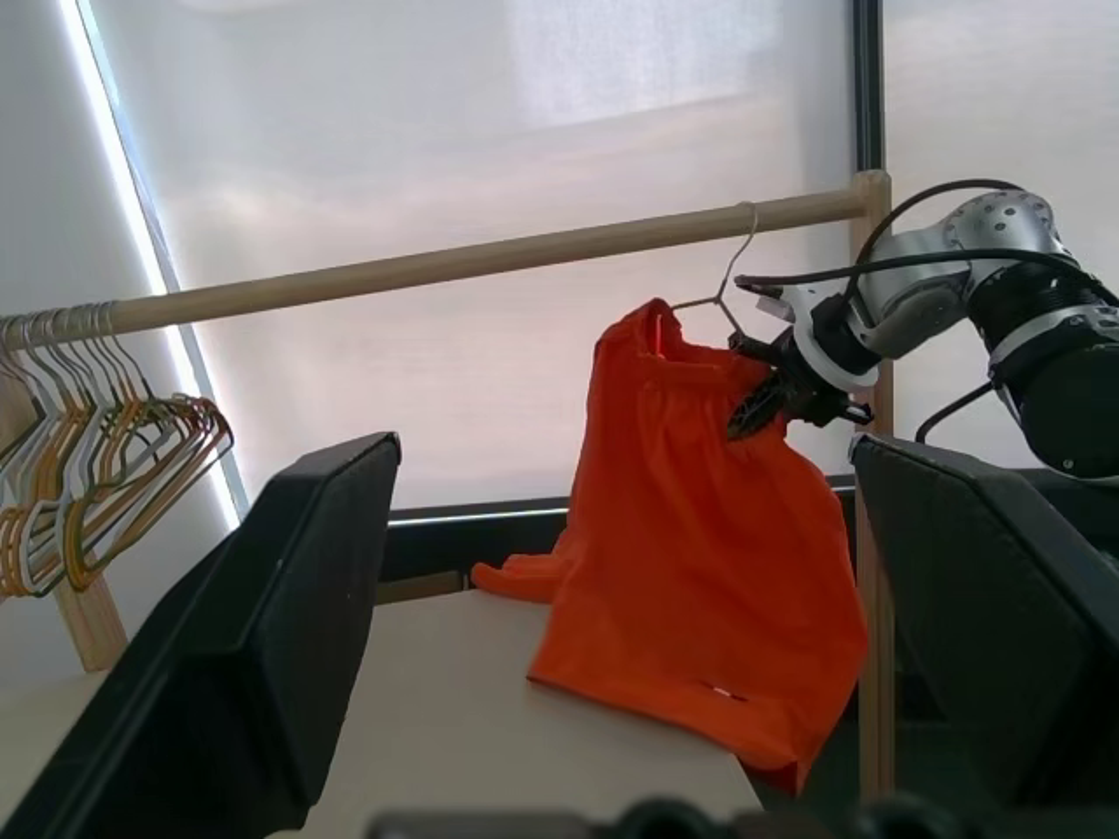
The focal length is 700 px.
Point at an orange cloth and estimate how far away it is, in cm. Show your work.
Position in the image: (696, 584)
Edge pixels: (575, 478), (864, 636)
Span in pixels = √((864 − 575)² + (636 − 478)²) = 329 px
True span ≈ 26.2 cm
Distance = focal length × true span / span in pixels = 700 × 26.2 / 329 = 55.7 cm
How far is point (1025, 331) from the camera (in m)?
0.353
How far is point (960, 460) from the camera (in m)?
0.085
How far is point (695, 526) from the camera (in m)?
0.567
